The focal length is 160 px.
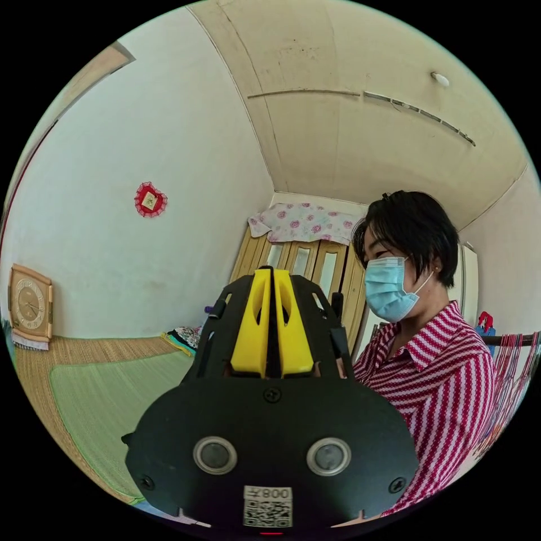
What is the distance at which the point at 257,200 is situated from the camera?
2419mm

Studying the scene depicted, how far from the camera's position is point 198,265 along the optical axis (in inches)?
62.36

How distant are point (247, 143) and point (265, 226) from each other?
120.8 centimetres

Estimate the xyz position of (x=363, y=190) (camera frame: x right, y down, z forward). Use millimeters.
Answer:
(1437, -1364, 2090)

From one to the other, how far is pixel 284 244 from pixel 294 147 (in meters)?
1.434

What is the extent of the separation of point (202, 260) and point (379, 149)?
2.508m

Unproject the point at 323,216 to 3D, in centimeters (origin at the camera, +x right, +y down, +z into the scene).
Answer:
(63.5, -75.7, 189.2)

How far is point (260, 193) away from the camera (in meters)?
2.426

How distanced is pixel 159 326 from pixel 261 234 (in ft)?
5.523

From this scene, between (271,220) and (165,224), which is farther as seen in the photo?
(271,220)

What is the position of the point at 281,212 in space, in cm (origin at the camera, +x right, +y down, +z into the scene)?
(10.5, -89.1, 215.6)

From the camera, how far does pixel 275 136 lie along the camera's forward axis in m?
1.684

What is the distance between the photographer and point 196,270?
1.575 m

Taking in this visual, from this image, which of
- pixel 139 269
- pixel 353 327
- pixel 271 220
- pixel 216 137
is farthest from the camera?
pixel 271 220

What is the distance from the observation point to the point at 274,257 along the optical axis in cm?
215.3

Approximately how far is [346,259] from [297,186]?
1741 mm

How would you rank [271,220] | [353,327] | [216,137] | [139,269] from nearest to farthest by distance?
[139,269] < [216,137] < [353,327] < [271,220]

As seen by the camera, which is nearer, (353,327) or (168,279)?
(168,279)

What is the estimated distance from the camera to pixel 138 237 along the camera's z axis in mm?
887

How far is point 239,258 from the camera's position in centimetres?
222.2

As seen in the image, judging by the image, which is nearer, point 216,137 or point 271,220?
point 216,137

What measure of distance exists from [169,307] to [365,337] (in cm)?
206.5

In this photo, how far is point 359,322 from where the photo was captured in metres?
1.655
